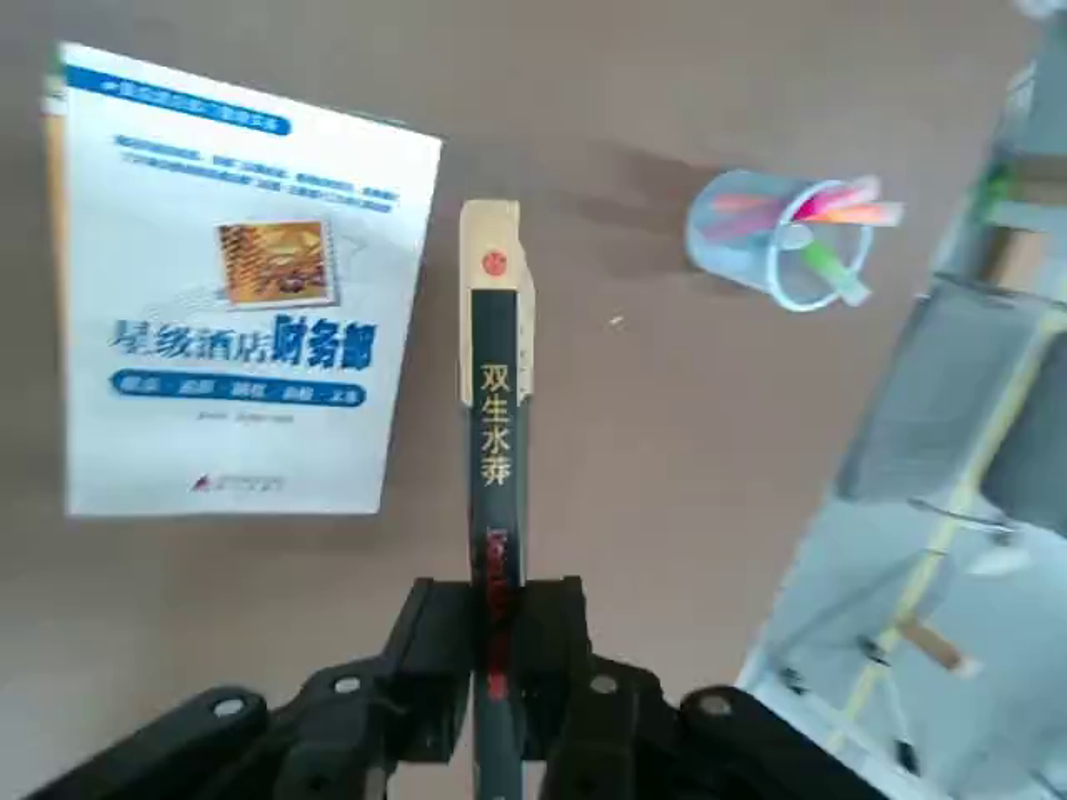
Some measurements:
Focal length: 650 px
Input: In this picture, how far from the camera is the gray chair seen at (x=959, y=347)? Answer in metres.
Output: 1.396 meters.
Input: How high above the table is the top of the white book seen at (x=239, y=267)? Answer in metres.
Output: 0.049 meters.
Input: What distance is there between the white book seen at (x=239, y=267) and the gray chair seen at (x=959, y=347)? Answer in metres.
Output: 1.510 meters.
